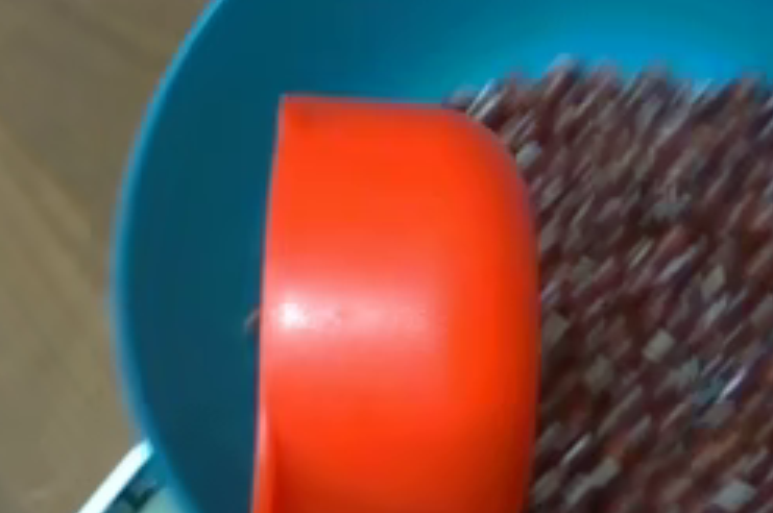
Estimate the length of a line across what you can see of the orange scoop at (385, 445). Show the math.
Physical size ≈ 2.9 cm
Edges: (258, 437), (527, 455)
Size in pixels = √((527 − 258)² + (455 − 437)²) = 270 px
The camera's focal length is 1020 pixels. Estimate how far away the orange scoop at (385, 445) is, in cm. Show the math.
Distance from the camera = focal length × physical size ÷ size in pixels = 1020 × 2.9 ÷ 270 = 11.0 cm
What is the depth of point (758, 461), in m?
0.188
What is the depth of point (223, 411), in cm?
20.0
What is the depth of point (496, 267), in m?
0.104
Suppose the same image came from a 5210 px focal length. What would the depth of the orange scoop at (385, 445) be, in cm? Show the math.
Distance from the camera = focal length × physical size ÷ size in pixels = 5210 × 2.9 ÷ 270 = 56.0 cm
